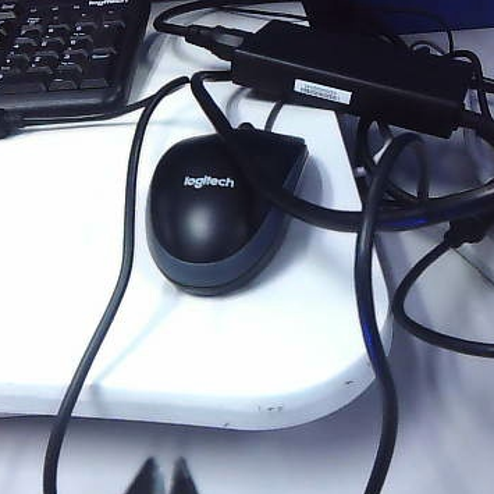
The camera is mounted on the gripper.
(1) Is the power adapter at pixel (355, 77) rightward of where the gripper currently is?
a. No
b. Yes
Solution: b
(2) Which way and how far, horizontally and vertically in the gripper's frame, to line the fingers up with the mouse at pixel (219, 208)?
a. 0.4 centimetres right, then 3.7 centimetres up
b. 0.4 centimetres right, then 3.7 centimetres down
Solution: b
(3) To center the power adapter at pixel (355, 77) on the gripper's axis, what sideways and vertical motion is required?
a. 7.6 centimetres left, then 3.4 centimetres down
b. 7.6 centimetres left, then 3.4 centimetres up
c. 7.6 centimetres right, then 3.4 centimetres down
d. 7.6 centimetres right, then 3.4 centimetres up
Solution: c
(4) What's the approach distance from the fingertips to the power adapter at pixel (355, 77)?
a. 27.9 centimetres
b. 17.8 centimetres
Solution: a
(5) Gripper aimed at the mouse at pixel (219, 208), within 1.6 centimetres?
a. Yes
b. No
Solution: b
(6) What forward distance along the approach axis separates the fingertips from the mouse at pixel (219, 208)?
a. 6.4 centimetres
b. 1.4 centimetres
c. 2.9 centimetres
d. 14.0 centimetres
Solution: d
